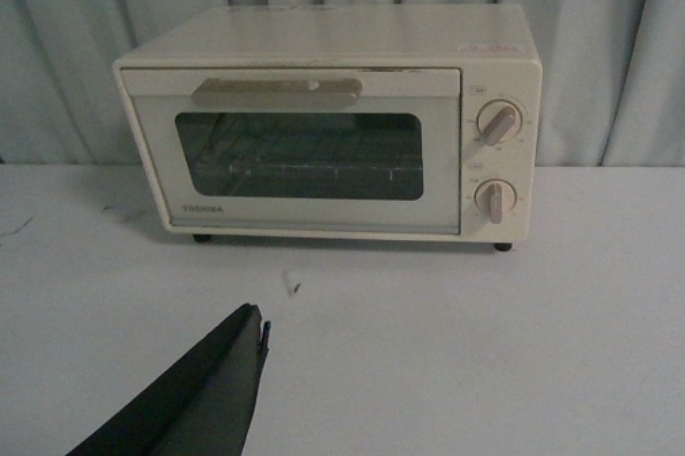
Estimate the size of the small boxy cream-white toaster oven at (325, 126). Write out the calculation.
True span ≈ 32.1 cm
Endpoints: (132, 126), (536, 126)
Apparent span = 536 − 132 = 404 px
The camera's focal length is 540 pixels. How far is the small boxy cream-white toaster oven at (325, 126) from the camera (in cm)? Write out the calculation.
Distance = focal length × true span / apparent span = 540 × 32.1 / 404 = 42.9 cm
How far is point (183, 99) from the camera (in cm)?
42.8
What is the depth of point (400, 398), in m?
0.38
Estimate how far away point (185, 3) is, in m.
0.54
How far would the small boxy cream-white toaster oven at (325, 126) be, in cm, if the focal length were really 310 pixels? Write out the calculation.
Distance = focal length × true span / apparent span = 310 × 32.1 / 404 = 24.6 cm
